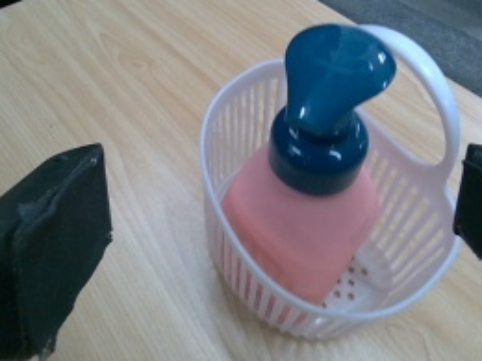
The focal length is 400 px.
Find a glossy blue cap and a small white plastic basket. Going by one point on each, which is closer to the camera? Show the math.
Glossy blue cap: pixel (340, 65), depth ≈ 11.5 cm
Small white plastic basket: pixel (403, 258), depth ≈ 22.1 cm
Compare the depths: 11.5 < 22.1
Answer: glossy blue cap
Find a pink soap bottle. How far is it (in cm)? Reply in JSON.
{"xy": [299, 202], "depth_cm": 15.7}
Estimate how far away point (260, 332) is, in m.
0.229
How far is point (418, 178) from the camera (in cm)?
19.0
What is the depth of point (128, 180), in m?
0.290
